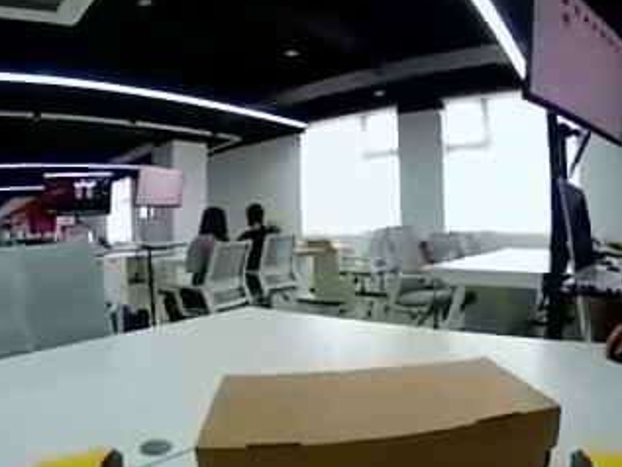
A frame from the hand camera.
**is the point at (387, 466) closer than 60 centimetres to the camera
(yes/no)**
Yes.

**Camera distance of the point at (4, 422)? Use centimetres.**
The point at (4, 422) sits about 42.1 centimetres away.

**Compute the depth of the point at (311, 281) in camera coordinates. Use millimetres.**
5041 millimetres from the camera.

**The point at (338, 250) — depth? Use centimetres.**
About 495.2 centimetres.

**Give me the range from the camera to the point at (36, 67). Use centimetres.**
About 292.5 centimetres.

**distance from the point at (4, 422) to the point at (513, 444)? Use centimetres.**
It comes to 63.1 centimetres.

